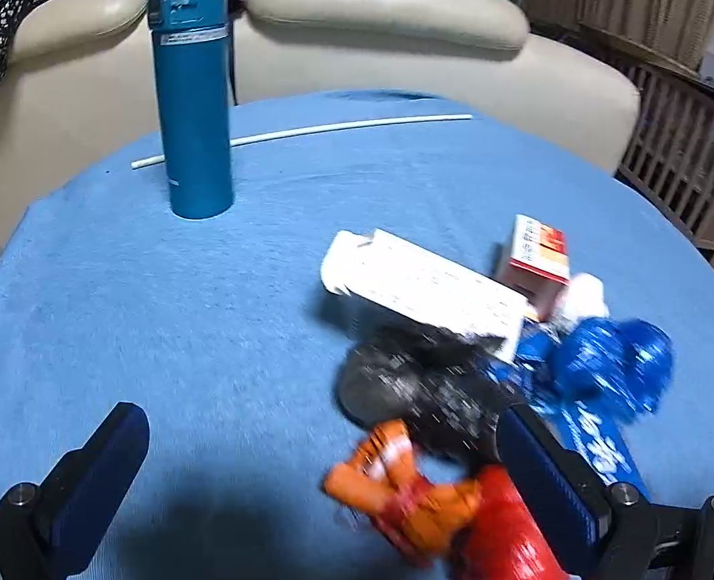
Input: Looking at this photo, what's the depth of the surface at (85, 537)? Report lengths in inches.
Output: Roughly 2.3 in.
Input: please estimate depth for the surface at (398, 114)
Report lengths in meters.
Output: Roughly 0.618 m.
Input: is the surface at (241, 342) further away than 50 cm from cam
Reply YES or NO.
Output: NO.
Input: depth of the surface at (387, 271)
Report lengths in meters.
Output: Roughly 0.229 m.
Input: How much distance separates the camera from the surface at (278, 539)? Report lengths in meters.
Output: Roughly 0.170 m.
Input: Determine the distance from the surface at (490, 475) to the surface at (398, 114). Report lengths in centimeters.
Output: Roughly 57.6 cm.
